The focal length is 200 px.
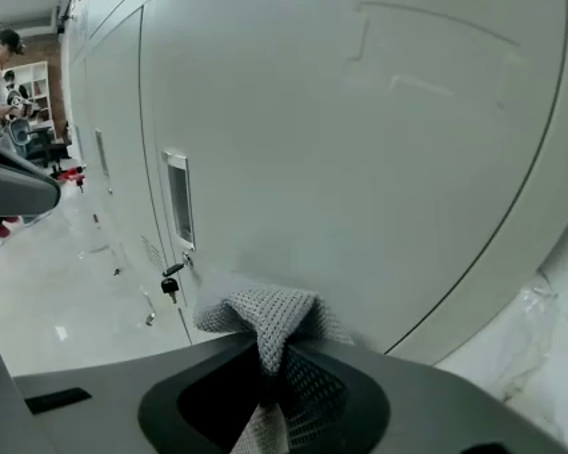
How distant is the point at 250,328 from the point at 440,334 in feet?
0.40

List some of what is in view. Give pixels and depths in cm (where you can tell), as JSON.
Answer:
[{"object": "grey mesh cloth", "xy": [267, 314]}, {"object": "locker door", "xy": [384, 87], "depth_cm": 7.1}]

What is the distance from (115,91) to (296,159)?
0.904 ft

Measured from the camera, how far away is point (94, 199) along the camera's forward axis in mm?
505

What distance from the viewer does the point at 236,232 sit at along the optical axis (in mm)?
161

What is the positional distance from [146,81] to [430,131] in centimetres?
23.0

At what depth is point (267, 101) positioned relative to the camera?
101 mm

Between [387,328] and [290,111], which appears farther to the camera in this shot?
[387,328]

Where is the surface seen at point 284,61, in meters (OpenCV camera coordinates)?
(0.001, -0.084, 0.086)

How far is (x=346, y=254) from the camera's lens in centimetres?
11.7

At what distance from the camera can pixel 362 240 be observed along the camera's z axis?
0.11m

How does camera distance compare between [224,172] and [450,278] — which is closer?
[450,278]

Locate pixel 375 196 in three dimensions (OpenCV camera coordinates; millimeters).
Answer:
(45, -15, 94)

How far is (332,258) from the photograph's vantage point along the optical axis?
0.12 meters

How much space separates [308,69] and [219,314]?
132mm

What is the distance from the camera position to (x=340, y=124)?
8.8 cm

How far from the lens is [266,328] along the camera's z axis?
86mm

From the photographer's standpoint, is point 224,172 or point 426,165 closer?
point 426,165
